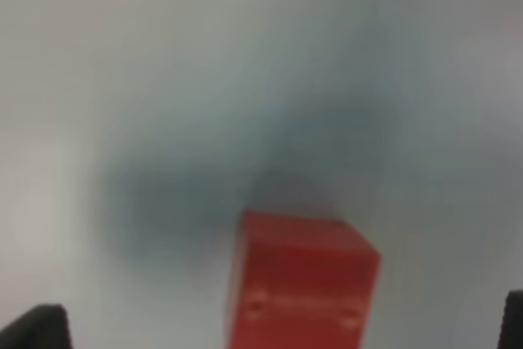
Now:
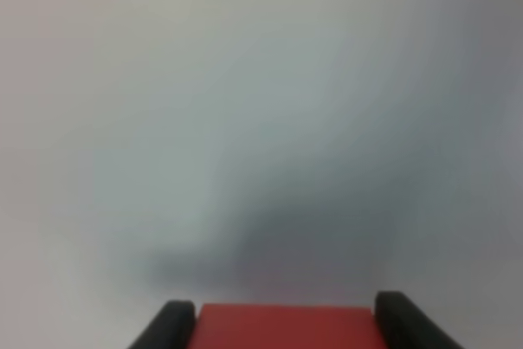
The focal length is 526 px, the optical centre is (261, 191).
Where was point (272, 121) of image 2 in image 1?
[261, 51]
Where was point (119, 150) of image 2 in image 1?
[126, 47]
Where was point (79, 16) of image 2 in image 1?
out of view
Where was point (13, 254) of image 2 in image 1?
[8, 121]
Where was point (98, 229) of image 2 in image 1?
[94, 112]
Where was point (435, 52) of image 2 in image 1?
[394, 24]
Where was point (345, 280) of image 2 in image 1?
[293, 189]
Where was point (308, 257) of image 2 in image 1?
[269, 167]
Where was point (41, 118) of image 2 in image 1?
[57, 2]
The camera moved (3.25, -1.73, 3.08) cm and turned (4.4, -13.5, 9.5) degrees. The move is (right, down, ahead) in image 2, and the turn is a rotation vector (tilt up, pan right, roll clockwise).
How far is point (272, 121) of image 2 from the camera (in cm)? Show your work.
In image 1: (261, 51)
Lens distortion: small
Corrected for the turn = (261, 51) rotated by (-4.4, 13.5, -9.5) degrees = (365, 82)
Parallax in x = 365 - 272 = 93 px
Pixels from centre = 365 - 261 = 104 px
Depth = (focal length * move right - pixels from centre * move ahead) / parallax = (526 * 3.25 - 104 * 3.08) / 93 = (1709.5 - 320.32) / 93 = 1389.18 / 93 = 14.9 cm
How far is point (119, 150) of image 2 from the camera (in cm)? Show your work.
In image 1: (126, 47)
Lens distortion: small
Corrected for the turn = (126, 47) rotated by (-4.4, 13.5, -9.5) degrees = (236, 107)
Parallax in x = 236 - 119 = 117 px
Pixels from centre = 236 - 261 = -25 px
Depth = (focal length * move right - pixels from centre * move ahead) / parallax = (526 * 3.25 - (-25) * 3.08) / 117 = (1709.5 - (-77)) / 117 = 1786.5 / 117 = 15.3 cm
